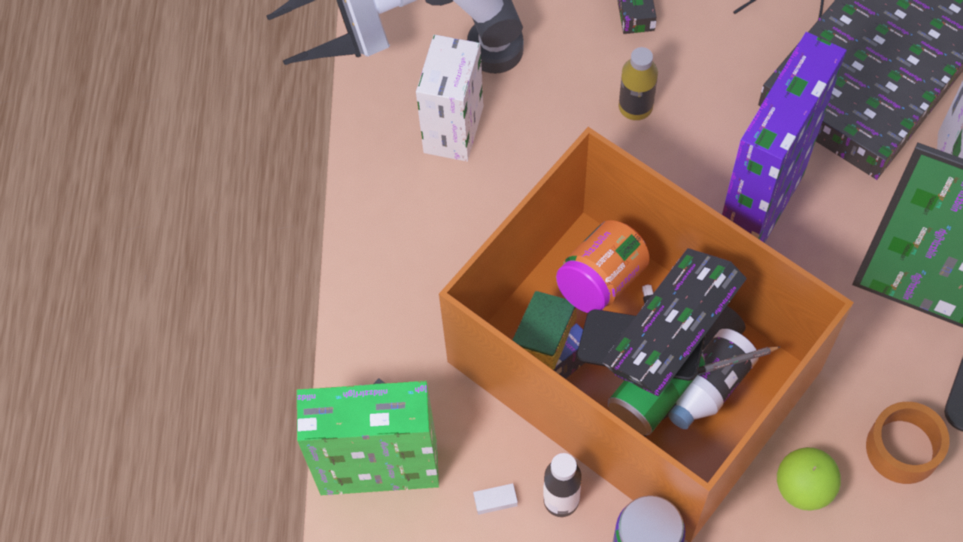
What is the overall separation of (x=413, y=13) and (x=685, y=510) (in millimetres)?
890

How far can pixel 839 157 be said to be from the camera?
212.2 cm

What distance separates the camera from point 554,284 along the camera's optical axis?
2045 mm

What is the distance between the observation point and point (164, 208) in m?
2.985

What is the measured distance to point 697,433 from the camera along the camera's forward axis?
6.385ft

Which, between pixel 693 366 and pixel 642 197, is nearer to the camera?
pixel 693 366

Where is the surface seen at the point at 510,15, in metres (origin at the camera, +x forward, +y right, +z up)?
(2.099, 0.041, 0.361)

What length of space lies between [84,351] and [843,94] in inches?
60.38

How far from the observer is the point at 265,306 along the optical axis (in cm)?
288.4

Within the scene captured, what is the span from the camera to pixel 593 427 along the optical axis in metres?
1.794

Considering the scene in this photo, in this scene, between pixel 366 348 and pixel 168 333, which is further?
pixel 168 333

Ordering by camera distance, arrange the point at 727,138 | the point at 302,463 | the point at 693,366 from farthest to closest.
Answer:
the point at 302,463 → the point at 727,138 → the point at 693,366

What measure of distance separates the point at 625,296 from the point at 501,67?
15.85 inches

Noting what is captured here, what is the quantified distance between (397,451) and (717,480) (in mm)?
382

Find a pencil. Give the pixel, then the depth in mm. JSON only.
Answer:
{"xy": [736, 360], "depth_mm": 1851}

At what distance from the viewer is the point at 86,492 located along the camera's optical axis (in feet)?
8.960

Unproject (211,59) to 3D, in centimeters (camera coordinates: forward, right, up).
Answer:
(313.6, -56.9, 44.6)

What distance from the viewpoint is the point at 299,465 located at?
2.742m

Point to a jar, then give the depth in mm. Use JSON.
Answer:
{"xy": [603, 266], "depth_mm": 1865}
